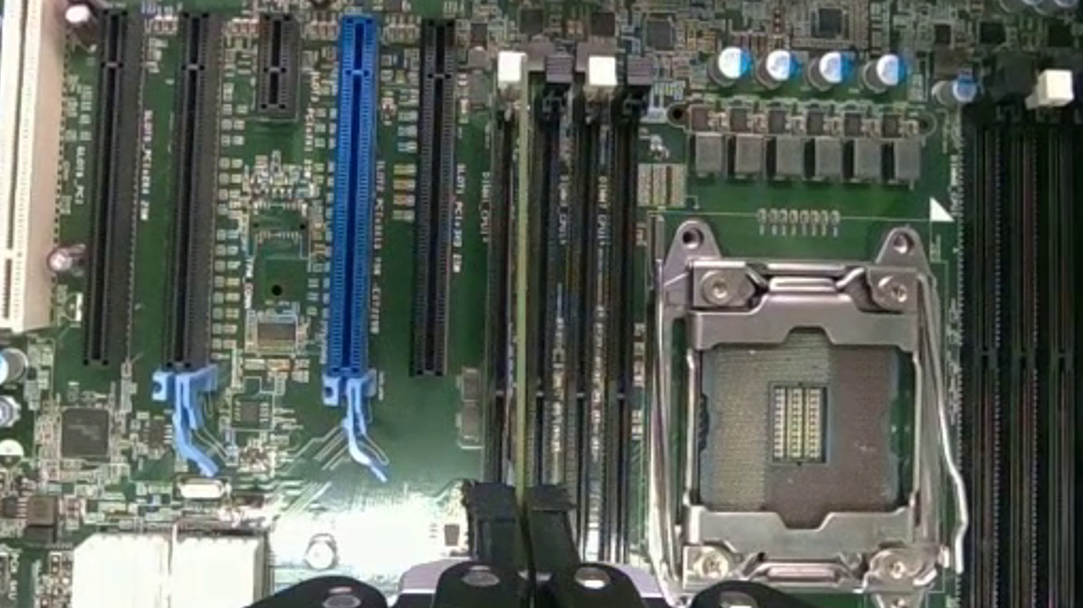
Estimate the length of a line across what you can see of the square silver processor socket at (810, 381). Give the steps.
Real size ≈ 8.2 cm
Edge pixels: (802, 588), (816, 263)
Apparent size = sqrt((816 - 802)^2 + (588 - 263)^2) = 325 px
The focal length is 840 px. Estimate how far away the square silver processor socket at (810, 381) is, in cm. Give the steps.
Distance = focal length * real size / apparent size = 840 * 8.2 / 325 = 21.2 cm
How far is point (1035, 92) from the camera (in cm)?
20.6
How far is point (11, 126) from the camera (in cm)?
20.0
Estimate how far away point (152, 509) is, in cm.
21.0
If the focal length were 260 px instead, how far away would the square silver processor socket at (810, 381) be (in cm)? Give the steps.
Distance = focal length * real size / apparent size = 260 * 8.2 / 325 = 6.6 cm
